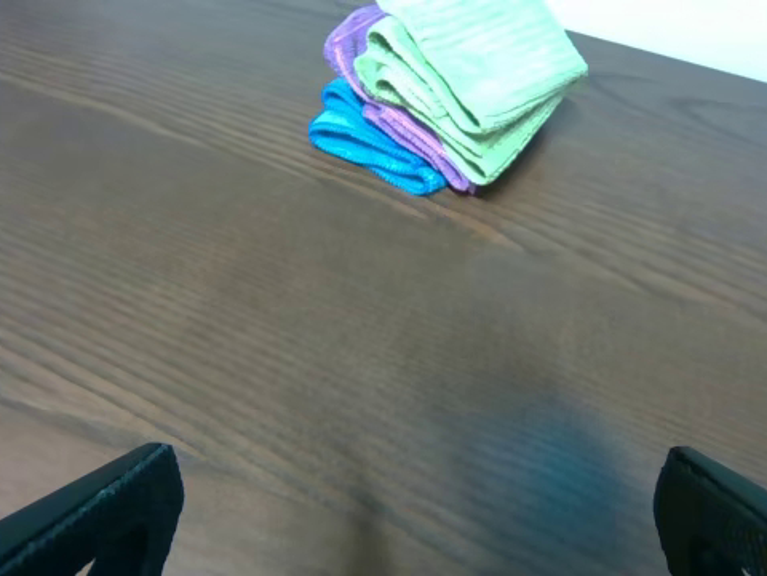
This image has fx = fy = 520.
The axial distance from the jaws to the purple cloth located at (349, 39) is 27.7 cm.
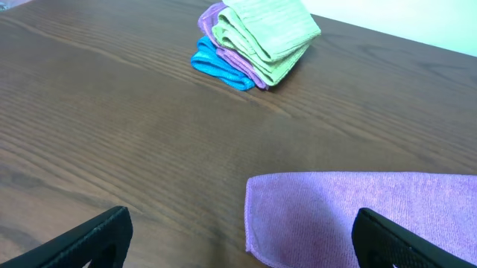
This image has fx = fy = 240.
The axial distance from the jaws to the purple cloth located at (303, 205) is 9.4 cm.
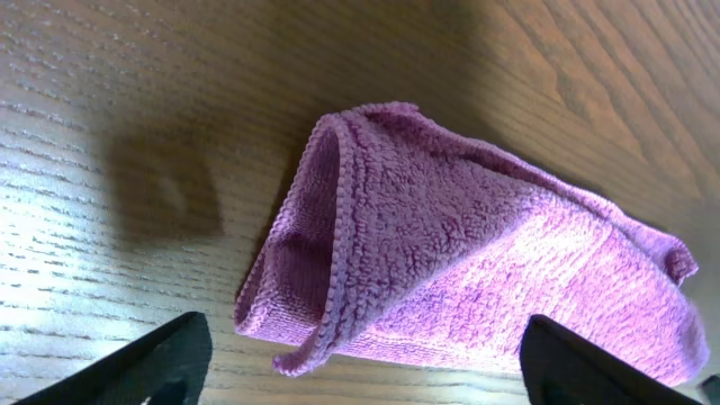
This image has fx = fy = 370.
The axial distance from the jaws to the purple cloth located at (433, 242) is 2.4 cm.
